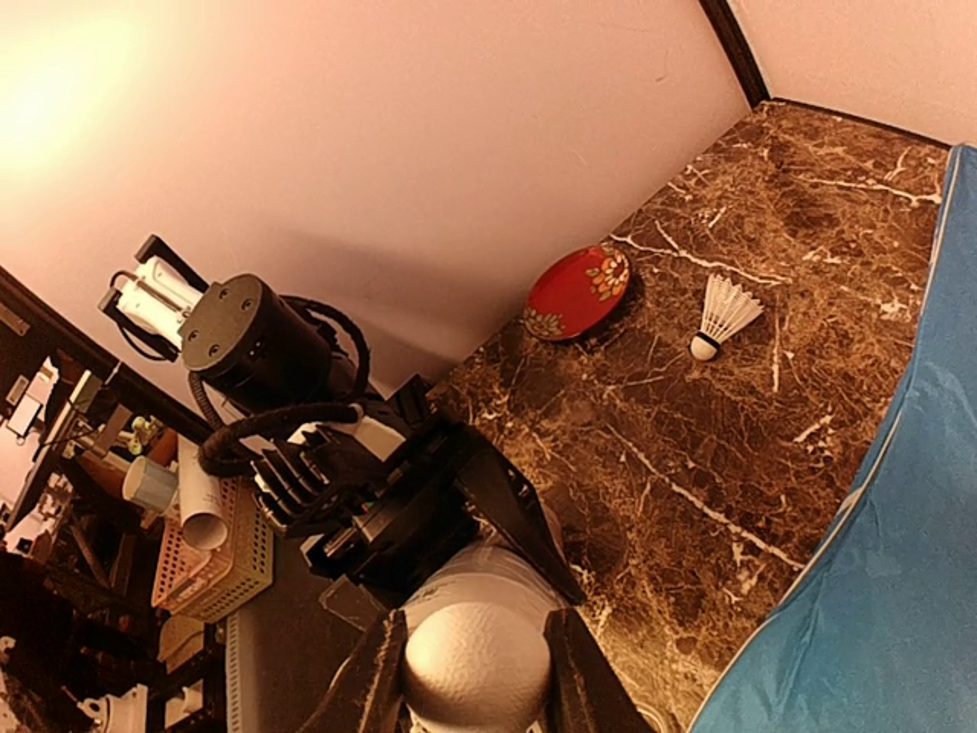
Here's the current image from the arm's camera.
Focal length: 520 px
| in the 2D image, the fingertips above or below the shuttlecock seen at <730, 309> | Below. |
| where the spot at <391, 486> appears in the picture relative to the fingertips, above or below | Above. |
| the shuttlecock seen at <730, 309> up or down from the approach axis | Down. |
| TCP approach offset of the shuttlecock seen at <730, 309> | 37cm. |
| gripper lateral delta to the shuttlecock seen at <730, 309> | Right 24cm. |
